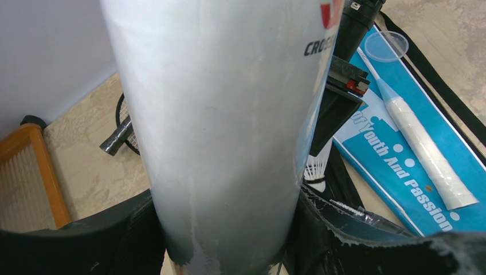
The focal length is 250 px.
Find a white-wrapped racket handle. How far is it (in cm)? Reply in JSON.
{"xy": [458, 197], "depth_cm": 28.2}
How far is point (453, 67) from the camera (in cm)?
38.6
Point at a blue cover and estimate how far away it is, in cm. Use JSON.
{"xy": [409, 194], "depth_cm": 30.8}
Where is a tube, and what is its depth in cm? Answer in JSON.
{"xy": [223, 60], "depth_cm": 5.0}
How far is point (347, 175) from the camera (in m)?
0.346
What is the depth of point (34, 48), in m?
0.478
